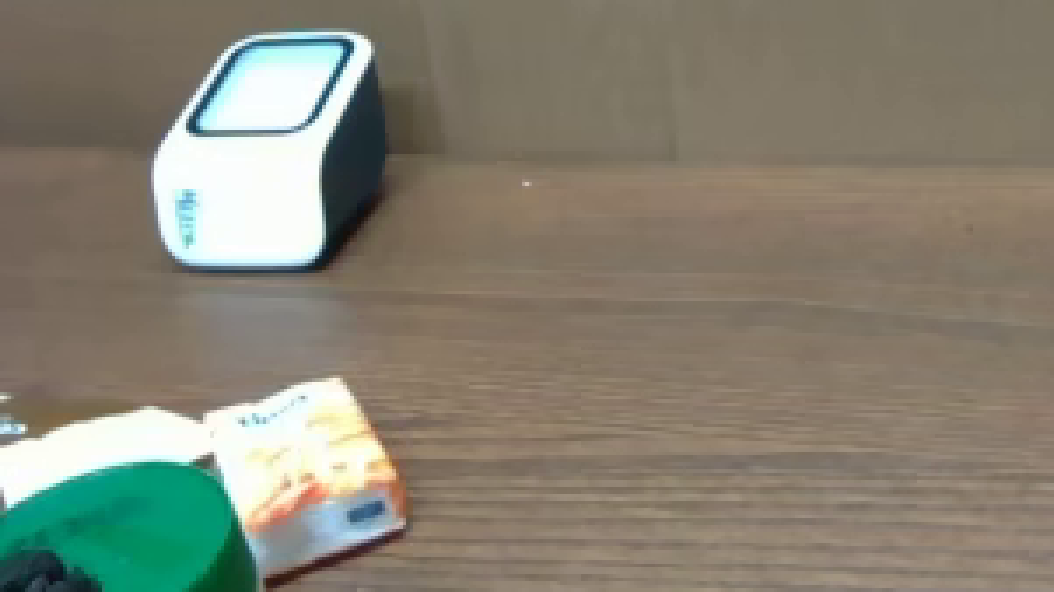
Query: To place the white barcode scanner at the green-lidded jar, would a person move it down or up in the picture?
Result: down
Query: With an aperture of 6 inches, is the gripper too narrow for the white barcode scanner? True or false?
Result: false
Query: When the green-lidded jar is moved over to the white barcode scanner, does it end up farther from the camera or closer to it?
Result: farther
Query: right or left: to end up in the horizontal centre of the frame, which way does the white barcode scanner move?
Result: right
